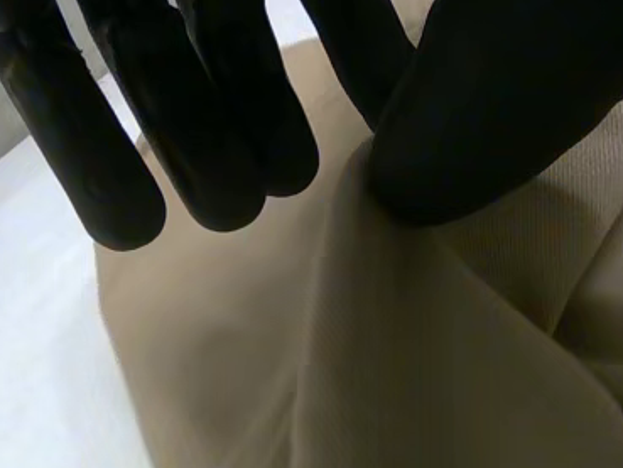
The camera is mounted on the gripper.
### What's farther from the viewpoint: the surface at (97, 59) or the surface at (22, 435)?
The surface at (97, 59) lies farther out.

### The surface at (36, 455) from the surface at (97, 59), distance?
~18.6 in

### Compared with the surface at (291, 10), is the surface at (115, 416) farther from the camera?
no

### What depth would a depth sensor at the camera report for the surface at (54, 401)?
That's 14.3 in.

